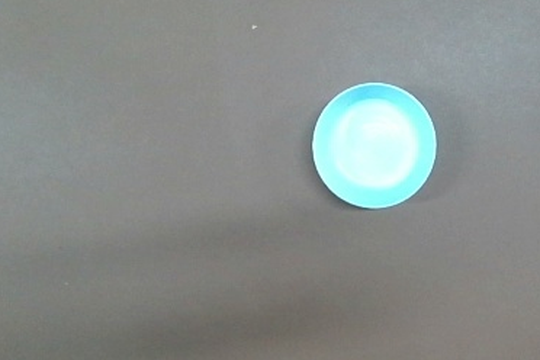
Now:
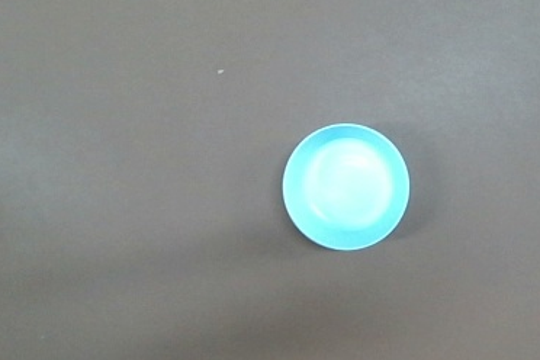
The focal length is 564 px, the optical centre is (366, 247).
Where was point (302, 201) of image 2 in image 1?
[330, 158]
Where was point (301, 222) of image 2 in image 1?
[328, 179]
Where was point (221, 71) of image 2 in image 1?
[255, 27]
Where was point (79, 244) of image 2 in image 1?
[107, 193]
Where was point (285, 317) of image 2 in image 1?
[306, 272]
